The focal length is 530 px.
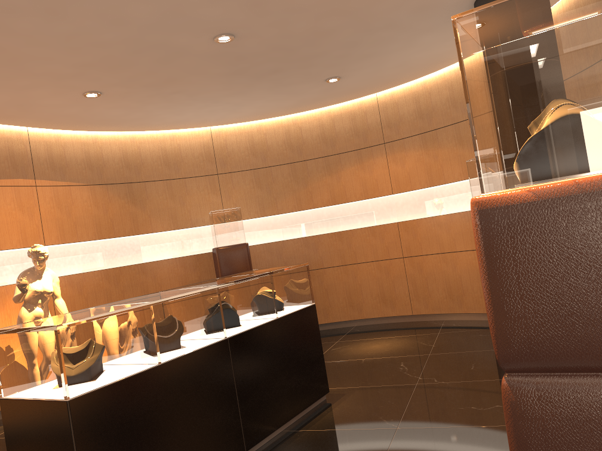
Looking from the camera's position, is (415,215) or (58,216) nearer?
(58,216)

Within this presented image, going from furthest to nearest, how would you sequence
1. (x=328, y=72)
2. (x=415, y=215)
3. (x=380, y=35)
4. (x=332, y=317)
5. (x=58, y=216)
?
(x=332, y=317), (x=415, y=215), (x=58, y=216), (x=328, y=72), (x=380, y=35)

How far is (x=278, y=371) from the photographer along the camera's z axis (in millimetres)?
4115

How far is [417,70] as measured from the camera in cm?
672

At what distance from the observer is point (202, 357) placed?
3426 mm

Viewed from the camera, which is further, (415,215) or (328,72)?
(415,215)

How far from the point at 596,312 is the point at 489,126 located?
1.78 ft

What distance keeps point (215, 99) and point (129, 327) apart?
165 inches

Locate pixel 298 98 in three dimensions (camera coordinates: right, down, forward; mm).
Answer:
(-28, -1716, 7128)

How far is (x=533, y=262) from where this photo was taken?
4.44 feet

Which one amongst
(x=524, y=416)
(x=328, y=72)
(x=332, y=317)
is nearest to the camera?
(x=524, y=416)

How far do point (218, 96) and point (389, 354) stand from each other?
3.66 metres

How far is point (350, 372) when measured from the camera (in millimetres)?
5454

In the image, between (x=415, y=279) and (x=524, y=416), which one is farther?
(x=415, y=279)

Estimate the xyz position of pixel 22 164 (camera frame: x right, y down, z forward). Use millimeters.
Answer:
(-3379, -735, 6421)

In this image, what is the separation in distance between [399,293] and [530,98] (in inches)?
254

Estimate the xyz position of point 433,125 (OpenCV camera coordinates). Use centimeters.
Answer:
(179, -135, 713)

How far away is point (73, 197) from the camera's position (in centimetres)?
692

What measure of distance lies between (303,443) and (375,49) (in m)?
3.99

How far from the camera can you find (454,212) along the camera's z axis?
23.1 feet

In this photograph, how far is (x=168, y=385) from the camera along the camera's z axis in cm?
315

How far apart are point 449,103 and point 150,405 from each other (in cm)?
547

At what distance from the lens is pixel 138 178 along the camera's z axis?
298 inches
